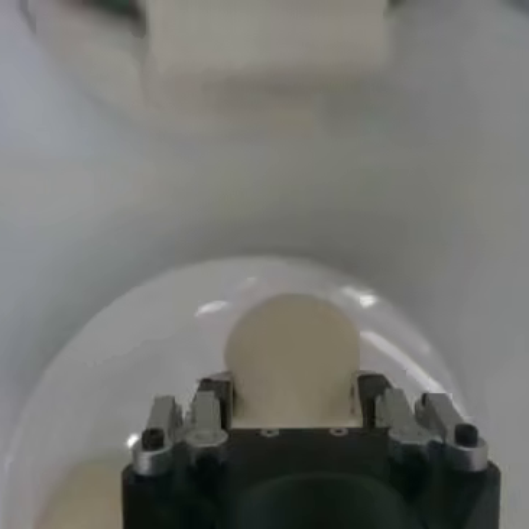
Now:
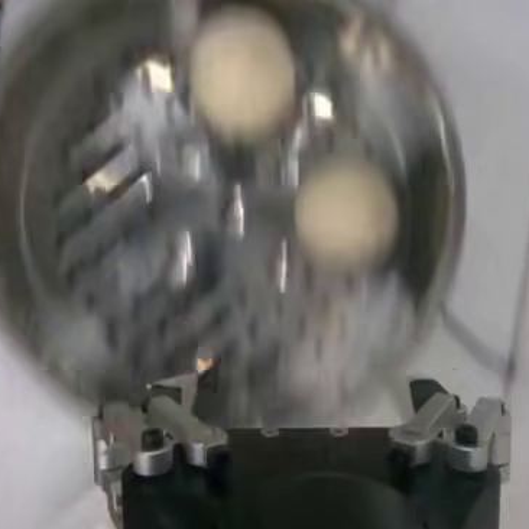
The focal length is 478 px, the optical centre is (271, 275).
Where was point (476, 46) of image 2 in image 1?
out of view
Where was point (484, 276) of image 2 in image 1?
out of view
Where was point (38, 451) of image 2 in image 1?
out of view
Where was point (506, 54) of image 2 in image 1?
out of view
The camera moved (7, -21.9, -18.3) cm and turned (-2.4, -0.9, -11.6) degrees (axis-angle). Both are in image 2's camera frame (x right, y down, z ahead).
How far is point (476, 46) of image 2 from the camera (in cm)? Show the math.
Match in image 1: out of view, so can't triangulate
Estimated depth: about 52.5 cm
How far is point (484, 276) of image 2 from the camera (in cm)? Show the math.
Match in image 1: out of view, so can't triangulate
Estimated depth: about 53.5 cm
